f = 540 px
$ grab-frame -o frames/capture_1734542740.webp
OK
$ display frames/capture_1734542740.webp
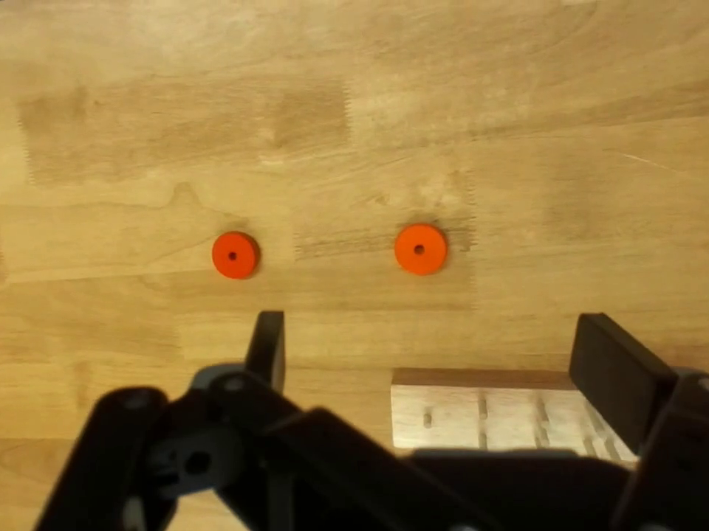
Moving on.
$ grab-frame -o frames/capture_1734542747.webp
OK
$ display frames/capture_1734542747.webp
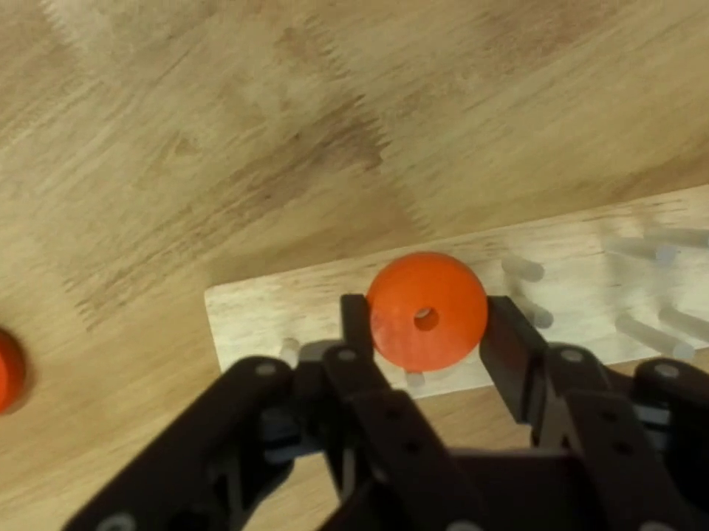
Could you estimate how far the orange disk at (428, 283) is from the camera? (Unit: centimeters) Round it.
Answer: That's 16 centimeters.
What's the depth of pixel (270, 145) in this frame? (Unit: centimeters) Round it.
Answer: Roughly 20 centimeters from the viewpoint.
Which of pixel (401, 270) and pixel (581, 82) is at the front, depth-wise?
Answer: Pixel (401, 270), I think.
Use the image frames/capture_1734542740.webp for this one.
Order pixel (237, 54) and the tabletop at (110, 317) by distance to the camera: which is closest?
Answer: Pixel (237, 54) is in front.
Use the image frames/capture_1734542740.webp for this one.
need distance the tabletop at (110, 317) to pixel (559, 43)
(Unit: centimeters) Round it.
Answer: Looks like 40 centimeters.
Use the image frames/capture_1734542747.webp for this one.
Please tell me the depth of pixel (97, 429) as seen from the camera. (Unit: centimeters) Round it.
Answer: Roughly 21 centimeters.
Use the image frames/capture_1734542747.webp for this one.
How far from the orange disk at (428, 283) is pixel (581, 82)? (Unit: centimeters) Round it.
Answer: Straight line: 10 centimeters.
